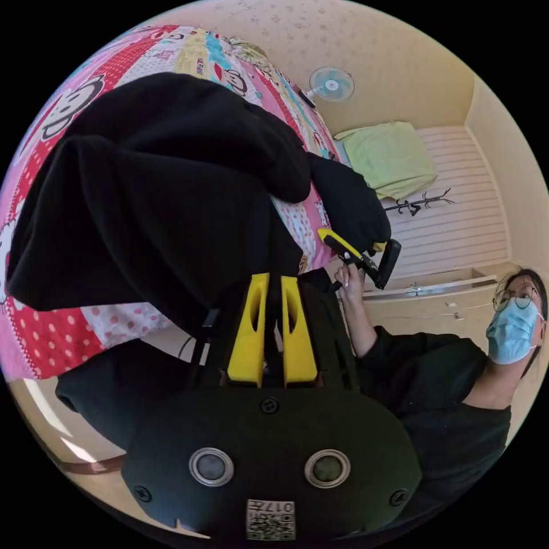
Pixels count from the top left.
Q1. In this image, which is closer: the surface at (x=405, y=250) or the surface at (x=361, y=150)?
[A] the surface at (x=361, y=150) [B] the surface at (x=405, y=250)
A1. A

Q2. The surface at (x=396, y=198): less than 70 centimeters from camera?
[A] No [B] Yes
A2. A

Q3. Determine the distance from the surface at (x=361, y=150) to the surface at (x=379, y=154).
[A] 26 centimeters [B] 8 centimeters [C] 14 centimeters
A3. A

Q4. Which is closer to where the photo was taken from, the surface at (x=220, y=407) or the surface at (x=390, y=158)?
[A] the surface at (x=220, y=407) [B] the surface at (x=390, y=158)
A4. A

